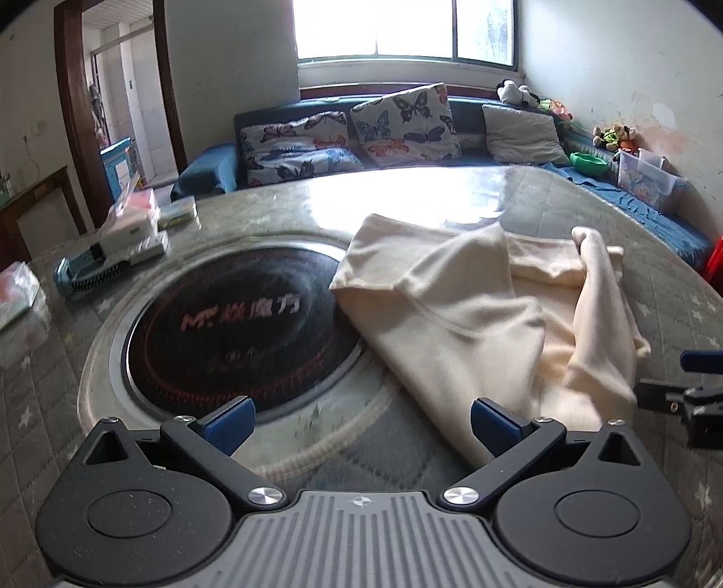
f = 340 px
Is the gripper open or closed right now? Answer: The gripper is open, with its two blue-tipped fingers spread apart.
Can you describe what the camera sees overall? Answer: The gripper is over a table with a patterned grey cover, where a light-coloured piece of clothing lies beside a round black panel. Behind the table is a blue sofa with cushions under a bright window. A doorway is at the left, and some soft toys and a plastic tub are at the right.
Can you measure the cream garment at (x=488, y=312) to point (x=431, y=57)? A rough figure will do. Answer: ~3.0 m
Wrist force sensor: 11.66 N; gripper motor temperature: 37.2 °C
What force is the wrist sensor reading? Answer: 11.66 N
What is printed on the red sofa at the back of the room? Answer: The sofa is blue, not red.
